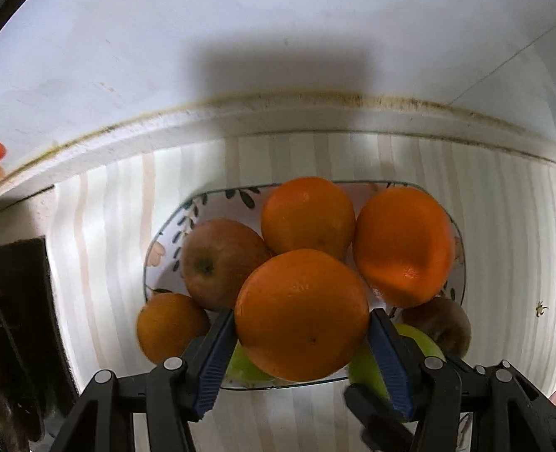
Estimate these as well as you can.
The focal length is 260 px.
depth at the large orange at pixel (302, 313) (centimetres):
9
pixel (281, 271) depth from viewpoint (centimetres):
10
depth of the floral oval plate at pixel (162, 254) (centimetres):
19
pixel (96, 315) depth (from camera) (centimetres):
20
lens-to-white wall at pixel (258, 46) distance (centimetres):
12
